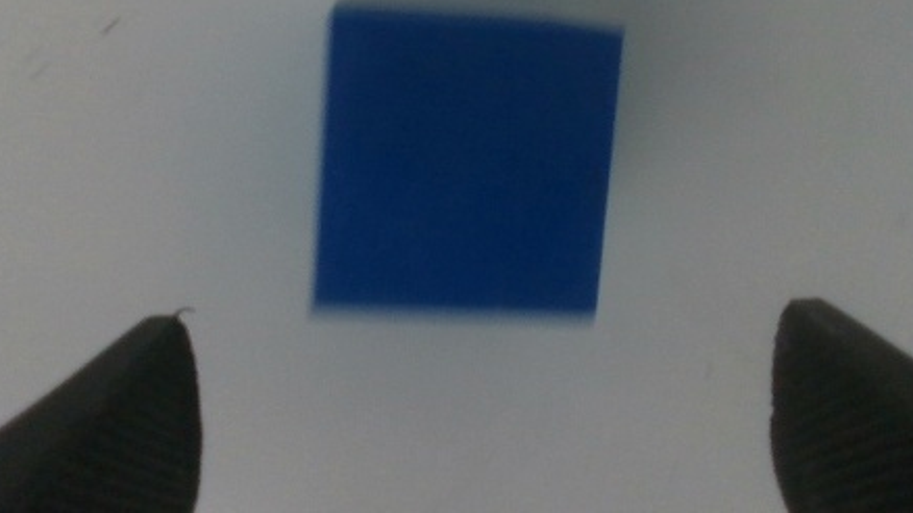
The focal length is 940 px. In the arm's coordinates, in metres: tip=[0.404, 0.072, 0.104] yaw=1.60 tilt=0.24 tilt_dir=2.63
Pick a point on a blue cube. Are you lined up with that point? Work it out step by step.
Blue cube: at (467, 163)
Where the gripper would land: (451, 268)
Error right in the picture ~ 0.004 m
Error up in the picture ~ 0.018 m
Picture right, in the arm's axes = (cos(yaw), sin(yaw)) = (cos(1.60), sin(1.60)) = (-0.029, 1.000)
Picture up, in the arm's axes = (-sin(yaw), cos(yaw)) = (-1.000, -0.029)
Move = error right * picture right + error up * picture up = 0.004 * (-0.029, 1.000) + 0.018 * (-1.000, -0.029) = (-0.018, 0.003) m
Target = tip + move = (0.404, 0.072) + (-0.018, 0.003) = (0.386, 0.075) m
Length of the move = sqrt((-0.018)**2 + 0.003**2) = 0.018 m
Lined up (within 0.02 m)? 0.018 < 0.02, so yes
